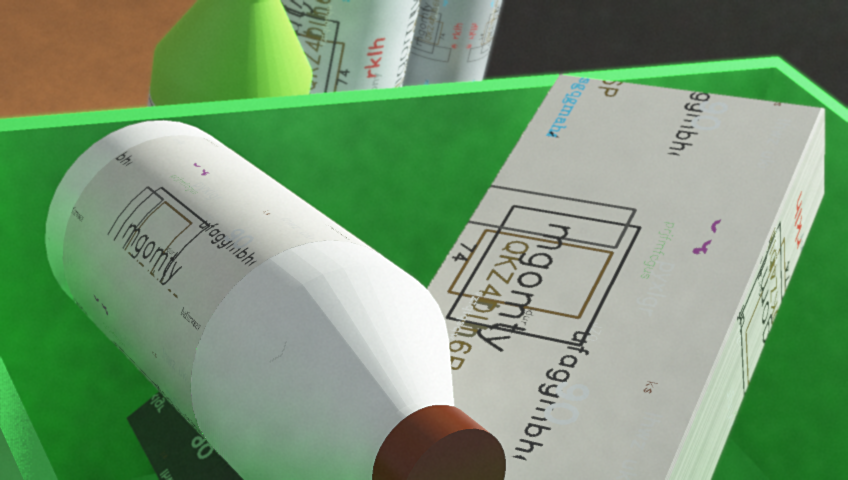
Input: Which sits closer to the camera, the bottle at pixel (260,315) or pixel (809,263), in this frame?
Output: The bottle at pixel (260,315)
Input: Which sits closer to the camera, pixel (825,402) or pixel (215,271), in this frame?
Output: Pixel (215,271)
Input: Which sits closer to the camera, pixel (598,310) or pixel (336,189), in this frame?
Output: Pixel (598,310)
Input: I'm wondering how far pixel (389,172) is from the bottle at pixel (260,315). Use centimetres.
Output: 20.7 centimetres
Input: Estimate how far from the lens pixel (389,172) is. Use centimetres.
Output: 58.3 centimetres
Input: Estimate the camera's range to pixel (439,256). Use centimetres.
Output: 62.3 centimetres
